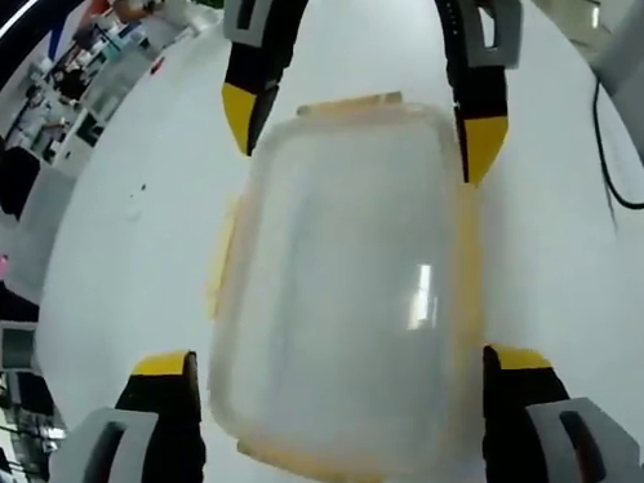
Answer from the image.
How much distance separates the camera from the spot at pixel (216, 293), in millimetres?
211
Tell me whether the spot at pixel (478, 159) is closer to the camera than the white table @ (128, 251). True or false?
true
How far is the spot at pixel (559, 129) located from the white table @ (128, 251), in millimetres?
485
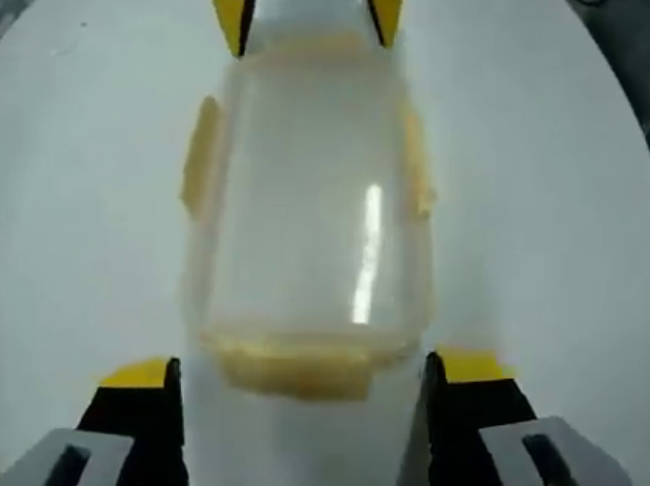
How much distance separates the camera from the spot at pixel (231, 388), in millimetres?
133
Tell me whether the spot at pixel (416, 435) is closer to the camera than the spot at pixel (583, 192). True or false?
true
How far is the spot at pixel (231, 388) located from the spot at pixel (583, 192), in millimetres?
207
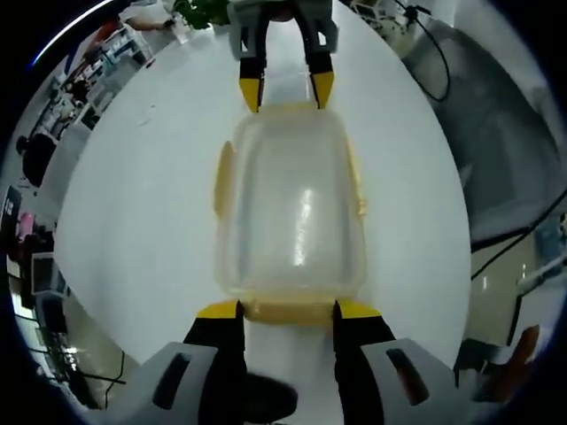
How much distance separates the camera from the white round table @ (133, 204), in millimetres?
225
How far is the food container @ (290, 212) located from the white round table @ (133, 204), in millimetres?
254
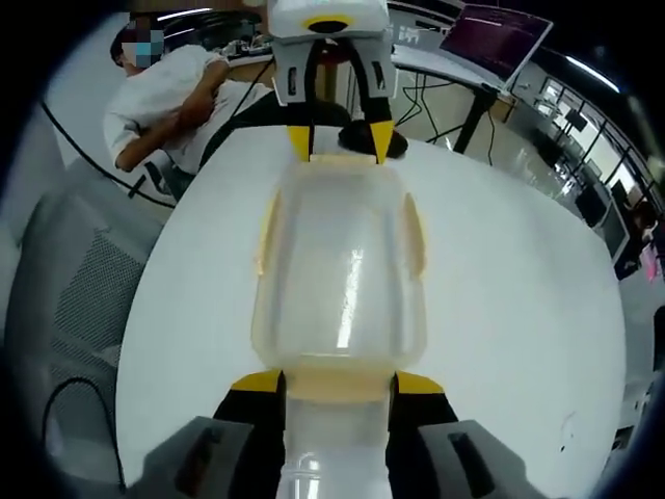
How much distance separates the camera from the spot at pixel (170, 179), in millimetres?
562
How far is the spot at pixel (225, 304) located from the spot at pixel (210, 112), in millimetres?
675
